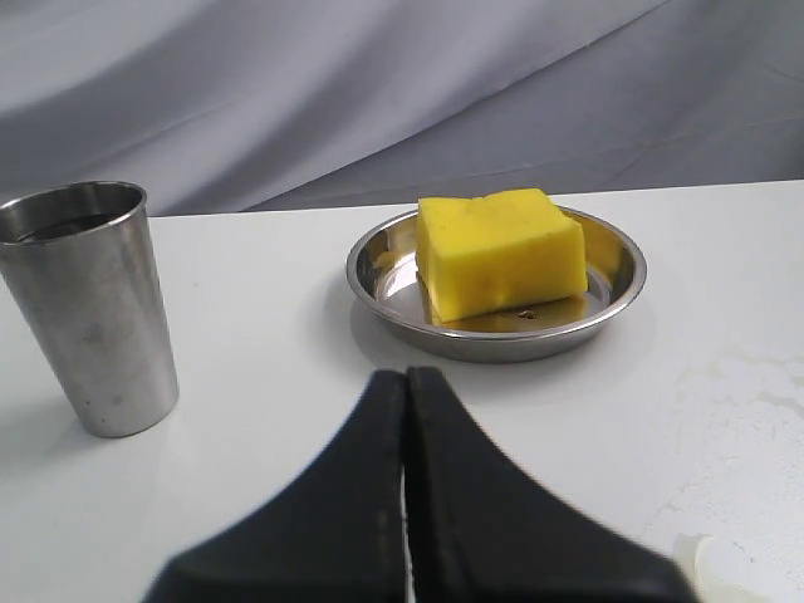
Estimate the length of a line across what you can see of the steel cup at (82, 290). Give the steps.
True span ≈ 15.7 cm
Edges: (65, 186), (107, 437)
Apparent span = √((107 − 65)² + (437 − 186)²) = 254 px
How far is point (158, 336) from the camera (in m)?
0.386
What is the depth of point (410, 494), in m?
0.101
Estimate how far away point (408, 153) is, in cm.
109.7
